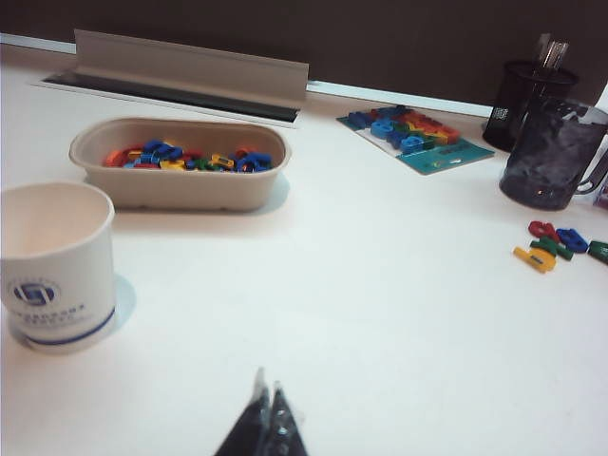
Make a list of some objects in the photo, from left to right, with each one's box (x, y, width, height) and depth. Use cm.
1. white paper cup: [1, 182, 114, 171]; 22.4 cm
2. beige plastic tray: [69, 118, 222, 93]; 36.4 cm
3. colorful plastic letter: [210, 154, 25, 15]; 43.6 cm
4. teal packaging card: [336, 105, 158, 70]; 52.6 cm
5. colorful plastic letter: [370, 121, 23, 18]; 57.1 cm
6. colorful plastic letter: [400, 135, 24, 19]; 54.2 cm
7. dark glass mug: [500, 98, 108, 112]; 41.8 cm
8. colorful plastic letter: [513, 247, 43, 27]; 37.7 cm
9. colorful plastic letter: [528, 220, 32, 23]; 42.4 cm
10. colorful plastic letter: [530, 237, 27, 19]; 39.5 cm
11. colorful plastic letter: [557, 229, 32, 24]; 41.0 cm

